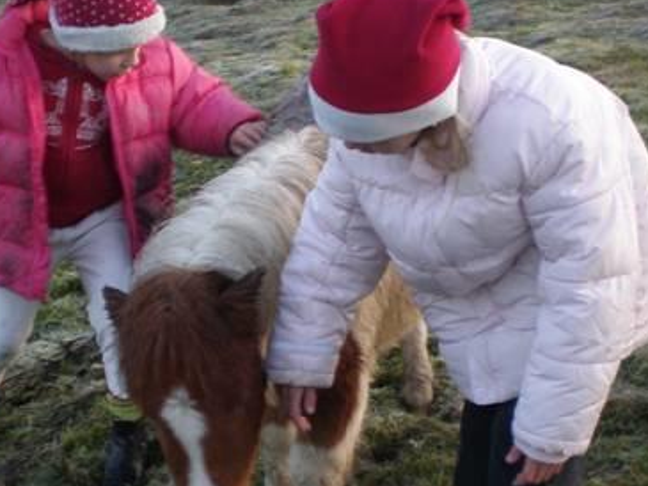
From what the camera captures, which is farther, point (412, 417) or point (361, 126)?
point (412, 417)

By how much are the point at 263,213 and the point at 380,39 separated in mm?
1095

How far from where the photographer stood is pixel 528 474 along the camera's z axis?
2.19 m

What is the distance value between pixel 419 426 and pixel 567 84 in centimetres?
189

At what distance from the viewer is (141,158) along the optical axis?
3.52 metres

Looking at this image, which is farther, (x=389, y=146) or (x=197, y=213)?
(x=197, y=213)

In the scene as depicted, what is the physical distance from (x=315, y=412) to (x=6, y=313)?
1268 mm

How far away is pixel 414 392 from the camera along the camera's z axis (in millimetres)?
3954

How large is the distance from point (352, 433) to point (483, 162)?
47.9 inches

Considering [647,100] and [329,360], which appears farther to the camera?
[647,100]

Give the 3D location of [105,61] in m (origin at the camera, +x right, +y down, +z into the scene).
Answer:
(-0.70, -0.58, 3.26)

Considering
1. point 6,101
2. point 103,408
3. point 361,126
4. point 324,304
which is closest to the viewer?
point 361,126

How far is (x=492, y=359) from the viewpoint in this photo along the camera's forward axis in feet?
7.54

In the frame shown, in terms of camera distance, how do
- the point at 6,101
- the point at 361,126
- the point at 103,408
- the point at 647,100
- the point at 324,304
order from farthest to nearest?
the point at 647,100 → the point at 103,408 → the point at 6,101 → the point at 324,304 → the point at 361,126

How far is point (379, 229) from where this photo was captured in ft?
7.65

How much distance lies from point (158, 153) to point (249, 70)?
4.92m

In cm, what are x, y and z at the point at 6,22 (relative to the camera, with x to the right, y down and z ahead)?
(-106, -74, 337)

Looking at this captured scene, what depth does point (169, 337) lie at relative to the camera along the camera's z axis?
2431 millimetres

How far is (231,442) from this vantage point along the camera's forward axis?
8.21 feet

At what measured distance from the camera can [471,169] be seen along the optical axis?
211 cm

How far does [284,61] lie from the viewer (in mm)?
8490

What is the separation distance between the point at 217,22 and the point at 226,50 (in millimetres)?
1683

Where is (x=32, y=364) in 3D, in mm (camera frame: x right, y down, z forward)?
(-1298, 542, 4513)
